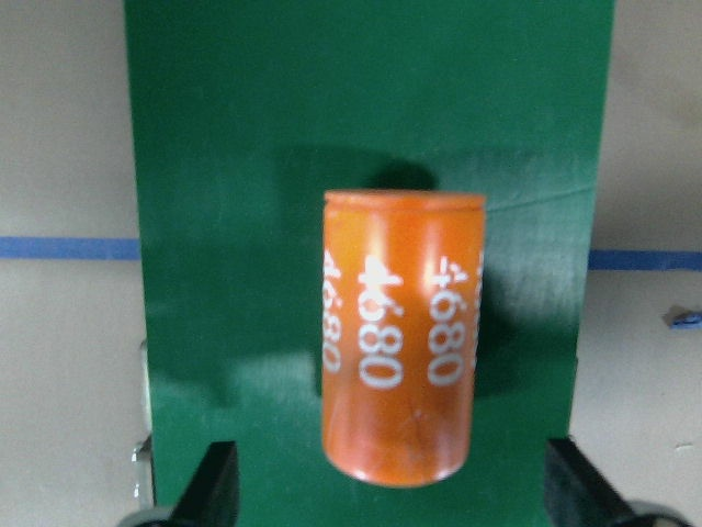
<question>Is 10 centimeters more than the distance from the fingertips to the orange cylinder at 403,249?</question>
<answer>yep</answer>
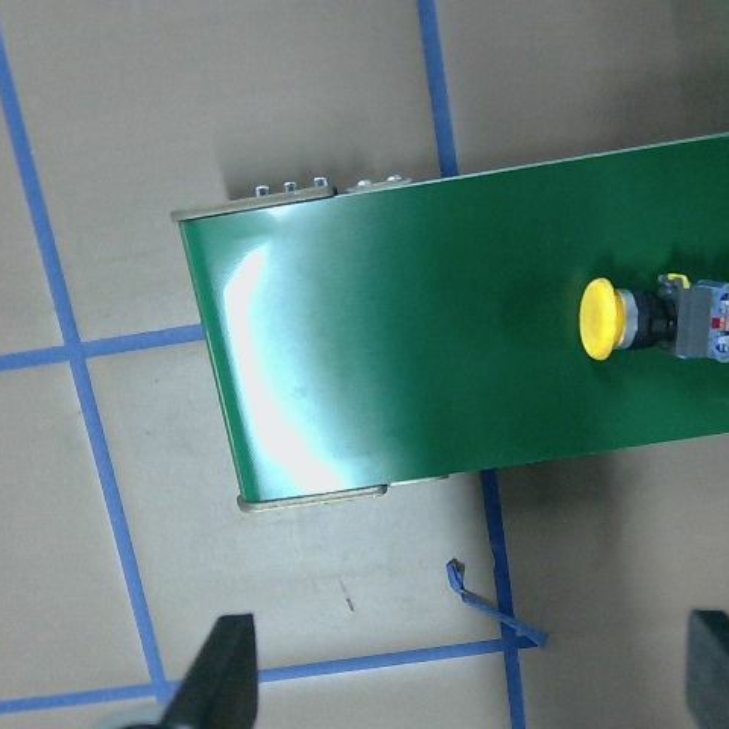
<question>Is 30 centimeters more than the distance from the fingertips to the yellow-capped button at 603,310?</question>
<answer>yep</answer>
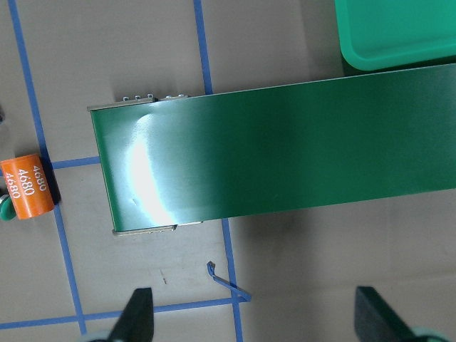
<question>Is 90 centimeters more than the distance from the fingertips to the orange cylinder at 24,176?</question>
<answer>yep</answer>
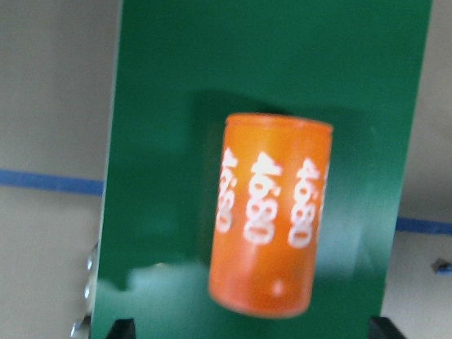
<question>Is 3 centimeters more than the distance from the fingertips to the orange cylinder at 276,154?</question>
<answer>nope</answer>
